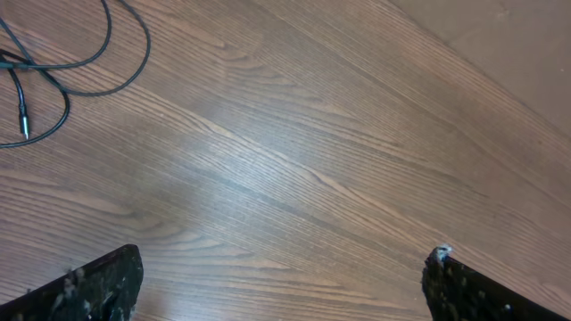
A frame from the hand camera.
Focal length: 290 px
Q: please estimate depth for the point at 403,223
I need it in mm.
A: Approx. 555 mm.
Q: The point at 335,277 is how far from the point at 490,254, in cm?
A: Approx. 38.9 cm.
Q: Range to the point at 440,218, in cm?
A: Approx. 58.7 cm.
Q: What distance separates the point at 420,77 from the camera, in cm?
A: Approx. 58.7 cm.
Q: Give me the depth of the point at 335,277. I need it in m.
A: Approx. 0.499 m.
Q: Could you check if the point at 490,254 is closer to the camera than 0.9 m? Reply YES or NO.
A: YES.
